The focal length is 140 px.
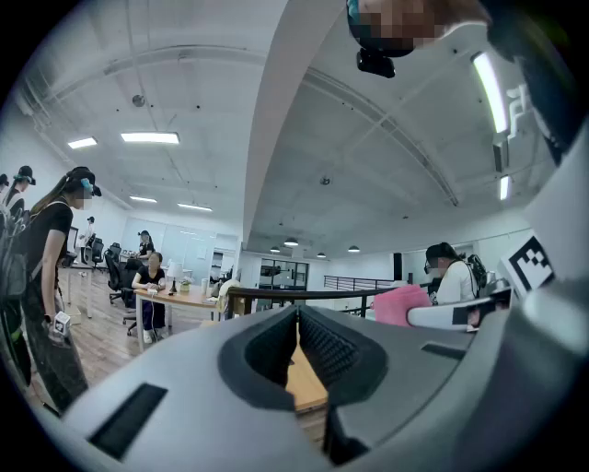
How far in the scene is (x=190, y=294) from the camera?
138.4cm

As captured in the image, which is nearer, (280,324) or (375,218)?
(280,324)

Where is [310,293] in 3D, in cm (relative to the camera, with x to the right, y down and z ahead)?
(16.3, 57.0, 130.6)

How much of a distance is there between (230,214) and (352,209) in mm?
4628

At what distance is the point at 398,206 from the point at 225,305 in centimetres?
505.8

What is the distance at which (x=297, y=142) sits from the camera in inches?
91.40

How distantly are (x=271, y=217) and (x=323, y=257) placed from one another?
3.535 meters

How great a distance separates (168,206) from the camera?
449.1cm

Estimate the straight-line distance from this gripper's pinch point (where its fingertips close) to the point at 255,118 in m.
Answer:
1.109

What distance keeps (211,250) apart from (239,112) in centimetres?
459.3

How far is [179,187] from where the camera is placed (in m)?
3.873

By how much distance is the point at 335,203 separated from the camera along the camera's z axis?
162.66 inches

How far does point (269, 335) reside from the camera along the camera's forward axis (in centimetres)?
7.3

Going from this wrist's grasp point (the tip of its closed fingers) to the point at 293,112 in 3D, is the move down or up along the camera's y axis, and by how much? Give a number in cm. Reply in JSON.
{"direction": "up", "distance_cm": 199.9}

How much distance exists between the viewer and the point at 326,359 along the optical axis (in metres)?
0.069

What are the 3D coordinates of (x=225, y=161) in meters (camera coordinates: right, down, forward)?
(-1.723, -1.854, 3.014)

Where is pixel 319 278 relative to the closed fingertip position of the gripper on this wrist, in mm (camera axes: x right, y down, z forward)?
(1323, 2171, 6835)

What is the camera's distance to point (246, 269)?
20.532 ft

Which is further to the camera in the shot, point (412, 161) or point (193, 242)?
point (193, 242)

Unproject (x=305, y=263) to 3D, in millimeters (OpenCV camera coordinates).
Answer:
(568, 1411, 7083)

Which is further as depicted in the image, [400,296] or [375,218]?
[375,218]

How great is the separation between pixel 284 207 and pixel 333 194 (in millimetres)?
1668

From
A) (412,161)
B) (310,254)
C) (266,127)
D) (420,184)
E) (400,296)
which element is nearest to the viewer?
(400,296)

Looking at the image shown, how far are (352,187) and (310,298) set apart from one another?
3.126 m

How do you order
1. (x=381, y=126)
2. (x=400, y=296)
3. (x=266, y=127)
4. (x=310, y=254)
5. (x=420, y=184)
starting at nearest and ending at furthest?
1. (x=400, y=296)
2. (x=266, y=127)
3. (x=381, y=126)
4. (x=420, y=184)
5. (x=310, y=254)

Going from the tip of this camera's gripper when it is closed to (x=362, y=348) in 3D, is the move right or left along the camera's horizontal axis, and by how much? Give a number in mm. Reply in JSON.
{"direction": "right", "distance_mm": 22}

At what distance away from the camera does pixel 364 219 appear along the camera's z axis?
4.866m
